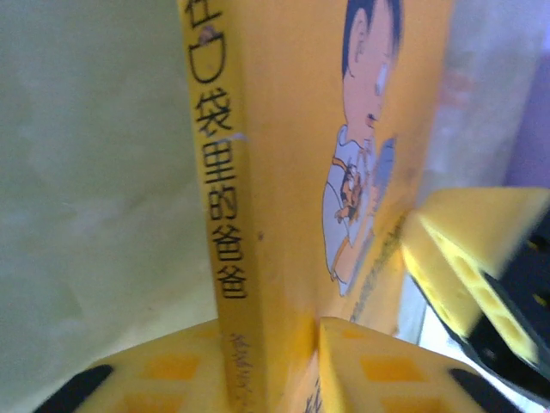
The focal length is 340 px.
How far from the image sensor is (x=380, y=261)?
157 mm

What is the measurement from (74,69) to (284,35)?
0.137 feet

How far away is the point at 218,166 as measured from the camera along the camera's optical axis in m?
0.060

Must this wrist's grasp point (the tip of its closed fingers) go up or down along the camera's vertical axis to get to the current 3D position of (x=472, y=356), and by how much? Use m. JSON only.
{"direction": "down", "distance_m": 0.043}

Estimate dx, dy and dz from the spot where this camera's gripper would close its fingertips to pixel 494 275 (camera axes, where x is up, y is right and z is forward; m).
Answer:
(0.008, 0.068, 0.010)

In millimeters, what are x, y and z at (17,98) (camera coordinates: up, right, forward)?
(20, -47, 61)

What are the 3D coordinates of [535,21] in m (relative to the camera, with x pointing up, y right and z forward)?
(0.156, 0.220, 0.283)

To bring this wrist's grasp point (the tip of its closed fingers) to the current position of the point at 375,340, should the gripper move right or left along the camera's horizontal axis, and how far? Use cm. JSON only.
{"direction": "right", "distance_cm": 2.1}

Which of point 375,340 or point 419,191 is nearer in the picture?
point 375,340

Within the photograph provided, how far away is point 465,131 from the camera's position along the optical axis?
9.44 inches

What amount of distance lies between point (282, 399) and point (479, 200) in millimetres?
95

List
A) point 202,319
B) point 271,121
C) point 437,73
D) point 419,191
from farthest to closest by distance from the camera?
1. point 419,191
2. point 437,73
3. point 202,319
4. point 271,121

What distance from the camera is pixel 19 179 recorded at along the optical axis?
0.213ft

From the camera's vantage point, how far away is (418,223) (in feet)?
0.567

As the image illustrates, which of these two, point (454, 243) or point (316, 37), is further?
point (454, 243)

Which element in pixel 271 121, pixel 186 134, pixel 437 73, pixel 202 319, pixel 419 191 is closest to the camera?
pixel 271 121

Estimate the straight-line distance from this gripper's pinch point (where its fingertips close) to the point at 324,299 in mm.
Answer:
15

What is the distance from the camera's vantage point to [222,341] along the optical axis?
70 millimetres

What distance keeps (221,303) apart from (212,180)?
0.025 metres

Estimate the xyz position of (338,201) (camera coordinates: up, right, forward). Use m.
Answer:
(0.001, 0.019, 0.101)

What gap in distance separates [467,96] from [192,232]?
21.4 centimetres

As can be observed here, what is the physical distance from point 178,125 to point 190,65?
3.2 centimetres

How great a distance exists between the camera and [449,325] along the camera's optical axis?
0.170m

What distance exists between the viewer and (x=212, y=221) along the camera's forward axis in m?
0.063

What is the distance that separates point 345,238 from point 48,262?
0.083 meters

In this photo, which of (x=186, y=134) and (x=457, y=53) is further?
(x=457, y=53)

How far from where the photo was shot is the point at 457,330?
0.164 m
